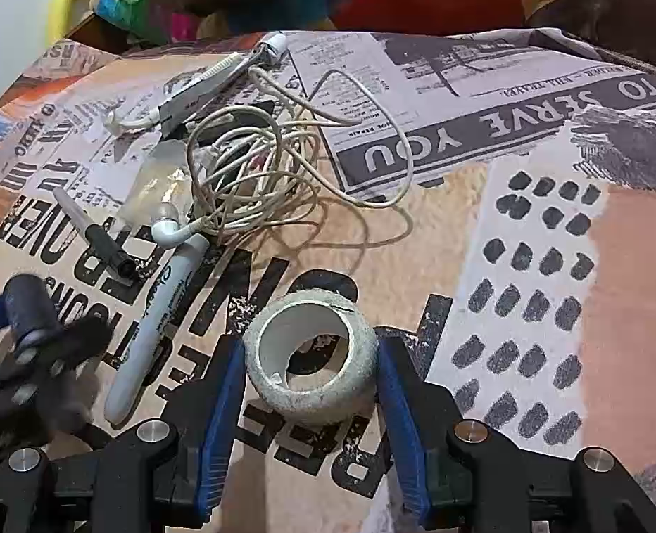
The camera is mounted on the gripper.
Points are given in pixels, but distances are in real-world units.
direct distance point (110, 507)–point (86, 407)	12.4 cm
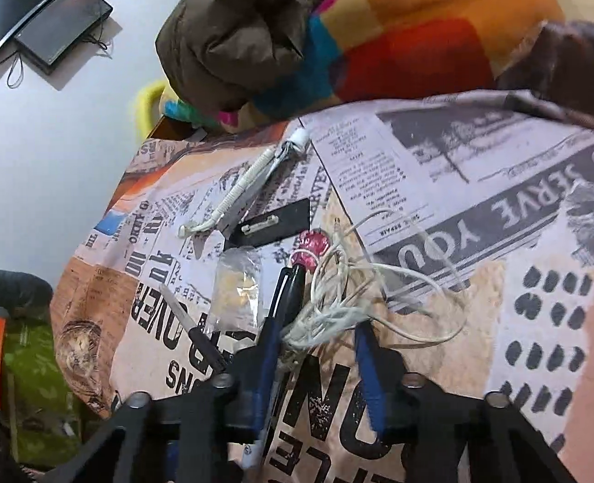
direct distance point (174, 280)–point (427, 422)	23.6 cm
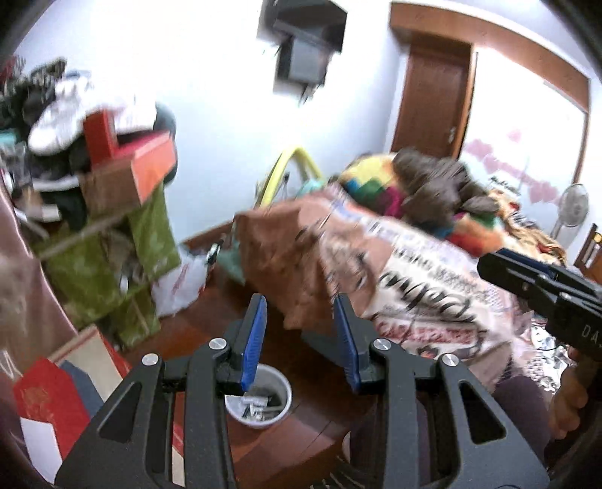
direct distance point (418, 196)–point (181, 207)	109.1 cm
